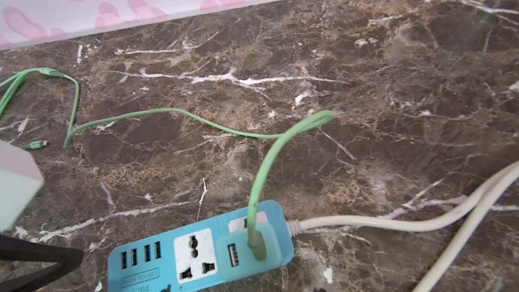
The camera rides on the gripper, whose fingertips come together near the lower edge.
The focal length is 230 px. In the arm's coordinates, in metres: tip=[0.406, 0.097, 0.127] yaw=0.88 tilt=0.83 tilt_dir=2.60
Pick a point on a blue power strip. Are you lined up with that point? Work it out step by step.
Blue power strip: pixel (145, 263)
Going straight down, the gripper lands at: (259, 260)
Error right in the image ≈ -0.098 m
Error up in the image ≈ -0.003 m
Image right, in the arm's axes = (cos(yaw), sin(yaw)) = (cos(0.88), sin(0.88)) = (0.637, 0.771)
Image up, in the arm's axes = (-sin(yaw), cos(yaw)) = (-0.771, 0.637)
Move = error right × image right + error up × image up = -0.098 × (0.637, 0.771) + (-0.003) × (-0.771, 0.637) = (-0.060, -0.077) m
Goal = tip + move = (0.406, 0.097) + (-0.060, -0.077) = (0.346, 0.020) m
Distance to move = √((-0.060)² + (-0.077)²) = 0.098 m
Lined up (within 0.02 m)? 0.098 ≥ 0.02, so no
